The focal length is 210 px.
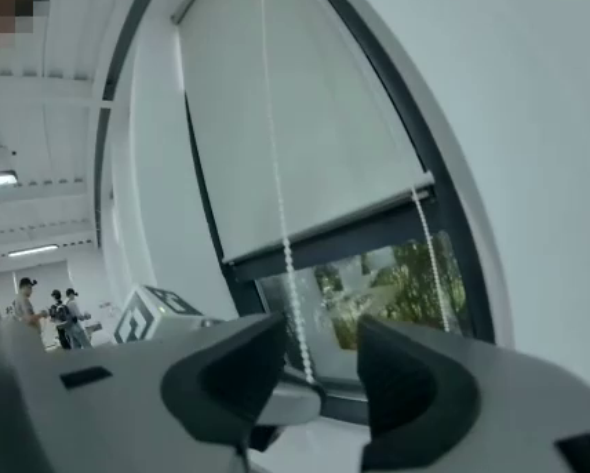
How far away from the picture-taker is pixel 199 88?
0.709 meters

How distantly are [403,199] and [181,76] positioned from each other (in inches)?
45.67

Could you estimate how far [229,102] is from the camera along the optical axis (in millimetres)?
601

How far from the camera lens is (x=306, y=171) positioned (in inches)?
18.59

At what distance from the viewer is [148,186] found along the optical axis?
0.662m

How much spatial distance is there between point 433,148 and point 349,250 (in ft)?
0.952

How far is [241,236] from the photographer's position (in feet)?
2.251

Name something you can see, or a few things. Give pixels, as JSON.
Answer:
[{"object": "chain strand", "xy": [280, 206]}]

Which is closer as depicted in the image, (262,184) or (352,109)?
(352,109)

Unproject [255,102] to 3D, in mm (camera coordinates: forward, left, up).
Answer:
(530, 123, 385)

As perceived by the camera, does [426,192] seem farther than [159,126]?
No

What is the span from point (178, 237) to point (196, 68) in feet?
2.404

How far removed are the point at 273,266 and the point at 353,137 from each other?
452 millimetres

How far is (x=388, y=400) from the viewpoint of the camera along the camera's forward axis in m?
0.067

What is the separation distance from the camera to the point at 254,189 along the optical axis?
60.0cm

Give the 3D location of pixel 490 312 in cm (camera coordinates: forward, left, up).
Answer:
(26.6, -33.4, -14.5)

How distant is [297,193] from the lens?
504mm
